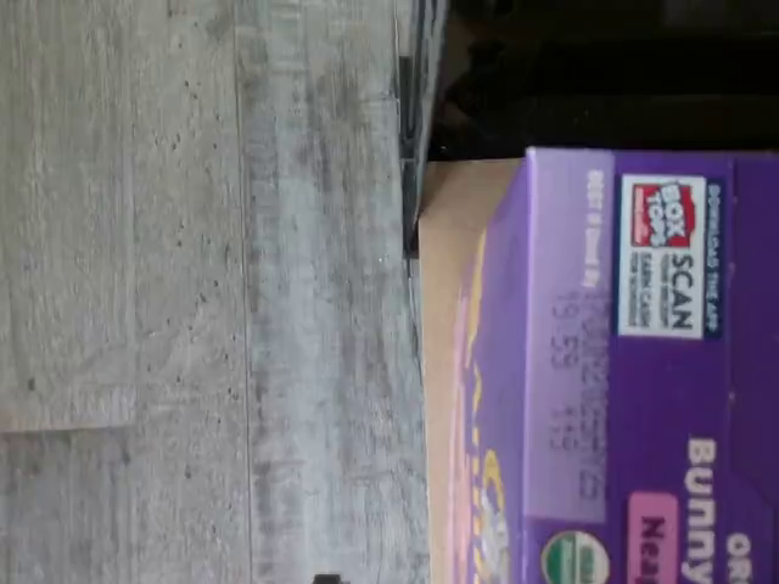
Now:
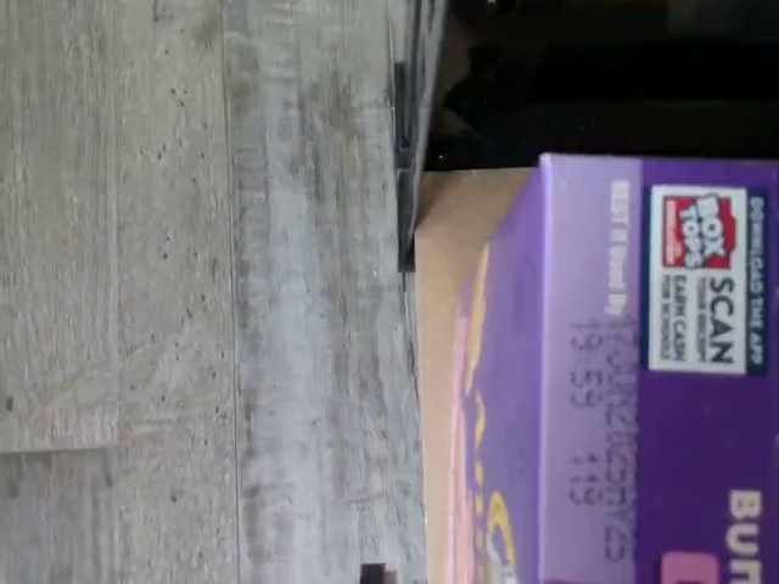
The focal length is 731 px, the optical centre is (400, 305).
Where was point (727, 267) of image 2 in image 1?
[687, 245]
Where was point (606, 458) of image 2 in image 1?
[581, 411]
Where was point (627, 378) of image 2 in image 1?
[599, 343]
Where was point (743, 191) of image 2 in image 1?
[702, 179]
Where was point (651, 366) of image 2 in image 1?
[620, 332]
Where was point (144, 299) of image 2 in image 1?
[159, 285]
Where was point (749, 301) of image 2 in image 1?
[706, 275]
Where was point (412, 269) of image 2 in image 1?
[416, 255]
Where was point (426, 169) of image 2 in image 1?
[429, 160]
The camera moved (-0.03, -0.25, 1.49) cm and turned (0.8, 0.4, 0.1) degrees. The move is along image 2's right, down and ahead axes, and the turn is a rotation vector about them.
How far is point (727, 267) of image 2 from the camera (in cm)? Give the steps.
Same point in image 1: (687, 245)
Lens distortion: small
Without the rotation = (687, 245) rotated by (-0.8, -0.4, -0.1) degrees = (681, 255)
Disparity in x = 681 - 727 = -46 px
Pixels from centre = 681 - 400 = 281 px
Depth = (focal length * move right - pixels from centre * move ahead) / disparity = (731 * (-0.03) - 281 * 1.49) / (-46) = (-21.93 - 418.69) / (-46) = -440.62 / (-46) = 9.6 cm
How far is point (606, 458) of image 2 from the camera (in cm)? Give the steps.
Same point in image 1: (581, 411)
Lens distortion: small
Without the rotation = (581, 411) rotated by (-0.8, -0.4, -0.1) degrees = (576, 421)
Disparity in y = 421 - 458 = -37 px
Pixels from centre = 421 - 305 = 116 px
Depth = (focal length * move down - pixels from centre * move ahead) / disparity = (731 * (-0.25) - 116 * 1.49) / (-37) = (-182.75 - 172.84) / (-37) = -355.59 / (-37) = 9.6 cm
